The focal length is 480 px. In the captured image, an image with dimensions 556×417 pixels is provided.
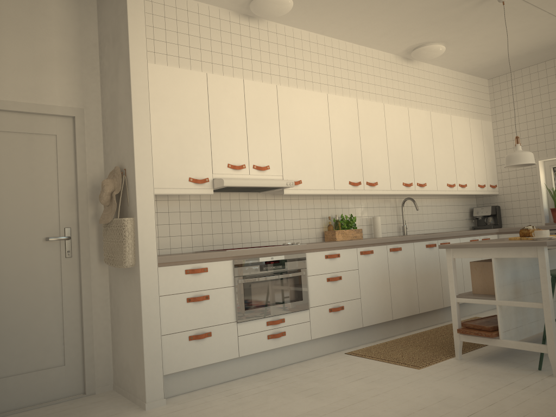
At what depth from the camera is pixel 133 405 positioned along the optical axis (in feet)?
10.1

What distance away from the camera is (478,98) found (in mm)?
6199

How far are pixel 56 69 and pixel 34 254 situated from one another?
1310mm

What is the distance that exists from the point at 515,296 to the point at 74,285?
3171 millimetres

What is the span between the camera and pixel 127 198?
3176 millimetres

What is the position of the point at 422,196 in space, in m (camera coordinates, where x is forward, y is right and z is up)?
(5.82, 1.74, 0.10)

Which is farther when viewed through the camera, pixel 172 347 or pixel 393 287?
pixel 393 287

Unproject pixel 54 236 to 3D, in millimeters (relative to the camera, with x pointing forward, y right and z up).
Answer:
(3339, -1553, -218)

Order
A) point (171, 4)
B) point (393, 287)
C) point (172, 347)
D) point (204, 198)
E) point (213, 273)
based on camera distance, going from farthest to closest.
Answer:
point (393, 287) → point (204, 198) → point (171, 4) → point (213, 273) → point (172, 347)

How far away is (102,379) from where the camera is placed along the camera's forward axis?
3.41 meters

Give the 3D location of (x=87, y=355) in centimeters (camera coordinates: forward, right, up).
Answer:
(335, -133, -105)

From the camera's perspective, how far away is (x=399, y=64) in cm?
528

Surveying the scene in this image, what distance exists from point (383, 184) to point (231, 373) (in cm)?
246

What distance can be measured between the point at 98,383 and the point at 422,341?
2670 millimetres

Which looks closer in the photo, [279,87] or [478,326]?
[478,326]

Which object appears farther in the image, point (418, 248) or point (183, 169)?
point (418, 248)

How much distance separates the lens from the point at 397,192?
5036 mm

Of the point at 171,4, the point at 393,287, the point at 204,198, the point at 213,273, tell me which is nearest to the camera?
the point at 213,273

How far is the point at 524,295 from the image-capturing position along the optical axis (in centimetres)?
360

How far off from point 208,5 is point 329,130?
1529 mm

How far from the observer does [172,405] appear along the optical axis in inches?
119

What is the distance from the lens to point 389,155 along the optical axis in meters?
5.01

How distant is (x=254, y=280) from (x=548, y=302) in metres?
1.96
